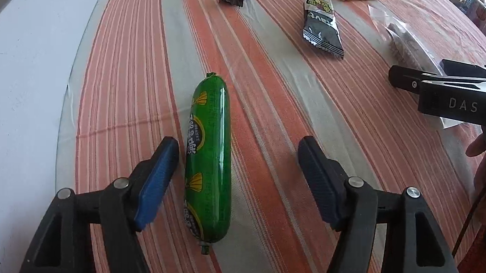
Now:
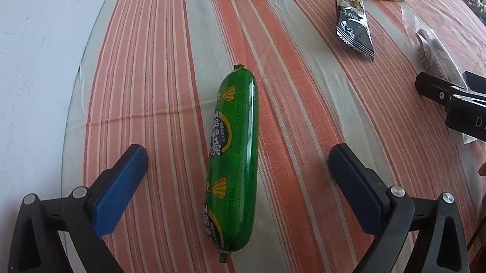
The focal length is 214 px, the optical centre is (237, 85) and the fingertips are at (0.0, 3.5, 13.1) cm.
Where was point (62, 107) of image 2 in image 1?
[53, 121]
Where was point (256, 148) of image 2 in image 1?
[228, 146]
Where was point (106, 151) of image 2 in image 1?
[96, 160]
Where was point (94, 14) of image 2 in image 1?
[79, 34]
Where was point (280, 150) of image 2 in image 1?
[253, 148]
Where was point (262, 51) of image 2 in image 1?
[234, 59]
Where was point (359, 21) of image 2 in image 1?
[328, 23]
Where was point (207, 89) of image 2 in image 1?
[184, 98]
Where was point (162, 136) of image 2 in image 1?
[145, 142]
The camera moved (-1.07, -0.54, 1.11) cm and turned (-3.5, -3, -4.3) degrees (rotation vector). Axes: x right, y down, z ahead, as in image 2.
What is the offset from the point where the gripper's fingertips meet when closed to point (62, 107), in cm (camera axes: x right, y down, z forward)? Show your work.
In image 1: (53, 121)
Lens distortion: too large to triangulate
Depth by eye ≈ 11.9 cm
Right of the camera ≈ -13.0 cm
Down from the camera ≈ 1.6 cm
Offset = (right, down, depth) − fingertips = (-13.0, 1.6, 11.9) − (0.0, 3.5, 13.1) = (-13.0, -1.9, -1.2) cm
Between the fingers? no
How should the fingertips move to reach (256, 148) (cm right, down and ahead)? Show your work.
In image 1: (228, 146)
Lens distortion: small
With the camera's turn undone = (228, 146) rotated by (3.5, 3, 4.3) degrees = (235, 132)
Shift in x = 235 − 256 = -21 px
Pixels from centre = 235 − 237 = -2 px
Depth = (focal length × move right − pixels from centre × move ahead) ÷ shift = (214 × (-1.07) − (-2) × 1.11) ÷ (-21) = (-228.98 − (-2.22)) ÷ (-21) = -226.76 ÷ (-21) = 10.8 cm
Right of the camera = (x − centre x) × depth ÷ focal length = (256 − 237) × 10.8 ÷ 214 = 1.0 cm
Down from the camera = (y − centre y) × depth ÷ focal length = (148 − 85) × 10.8 ÷ 214 = 3.2 cm
Offset = (right, down, depth) − fingertips = (1.0, 3.2, 10.8) − (0.0, 3.5, 13.1) = (1.0, -0.3, -2.3) cm
Between the fingers? yes
